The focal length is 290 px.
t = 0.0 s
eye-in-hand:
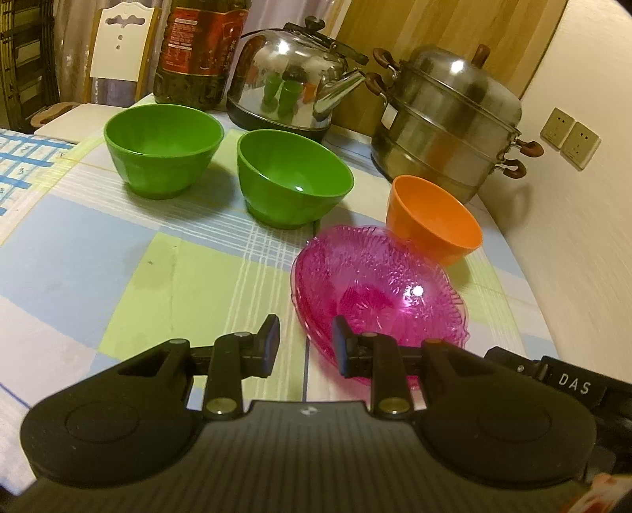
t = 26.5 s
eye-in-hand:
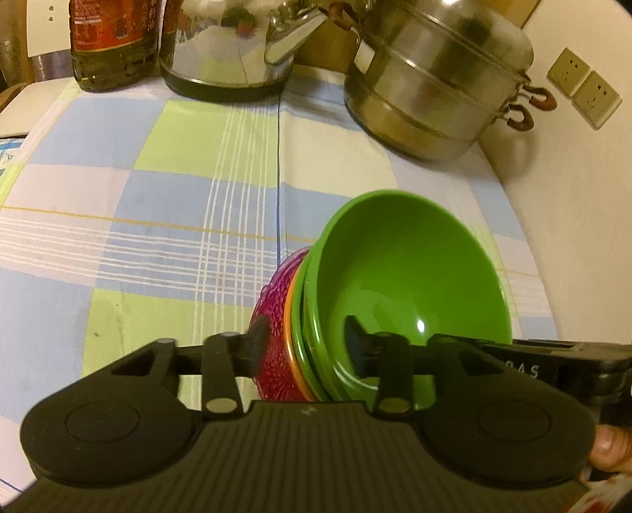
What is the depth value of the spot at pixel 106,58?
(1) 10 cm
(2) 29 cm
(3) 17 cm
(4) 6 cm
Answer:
2
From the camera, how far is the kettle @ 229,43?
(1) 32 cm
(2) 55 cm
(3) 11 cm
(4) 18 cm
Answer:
1
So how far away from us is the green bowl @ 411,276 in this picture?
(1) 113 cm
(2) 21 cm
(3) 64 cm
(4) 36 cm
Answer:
2
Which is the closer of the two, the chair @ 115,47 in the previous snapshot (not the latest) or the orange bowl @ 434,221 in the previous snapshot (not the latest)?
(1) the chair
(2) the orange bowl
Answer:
2
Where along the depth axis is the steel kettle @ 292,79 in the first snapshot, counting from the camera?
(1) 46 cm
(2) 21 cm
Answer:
1
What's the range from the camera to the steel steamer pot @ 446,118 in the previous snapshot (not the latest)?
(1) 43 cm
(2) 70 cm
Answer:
1
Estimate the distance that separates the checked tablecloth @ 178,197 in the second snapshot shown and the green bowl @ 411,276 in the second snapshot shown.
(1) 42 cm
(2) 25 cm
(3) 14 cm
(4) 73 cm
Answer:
2
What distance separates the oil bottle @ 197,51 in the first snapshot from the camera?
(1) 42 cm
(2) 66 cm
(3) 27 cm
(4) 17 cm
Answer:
1
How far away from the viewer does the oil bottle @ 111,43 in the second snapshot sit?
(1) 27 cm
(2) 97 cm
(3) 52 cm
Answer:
1
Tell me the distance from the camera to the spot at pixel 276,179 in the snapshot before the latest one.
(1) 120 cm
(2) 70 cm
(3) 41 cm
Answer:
3
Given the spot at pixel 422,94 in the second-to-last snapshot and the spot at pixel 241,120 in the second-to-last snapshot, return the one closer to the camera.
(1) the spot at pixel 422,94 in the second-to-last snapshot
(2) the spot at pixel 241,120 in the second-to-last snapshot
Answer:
1
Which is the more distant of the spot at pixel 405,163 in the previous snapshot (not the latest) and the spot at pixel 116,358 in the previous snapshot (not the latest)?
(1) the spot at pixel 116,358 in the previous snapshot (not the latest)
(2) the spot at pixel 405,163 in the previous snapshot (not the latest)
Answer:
2
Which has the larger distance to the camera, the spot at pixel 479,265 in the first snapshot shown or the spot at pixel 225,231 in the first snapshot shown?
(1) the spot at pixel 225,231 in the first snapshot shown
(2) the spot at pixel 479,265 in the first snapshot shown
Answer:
2
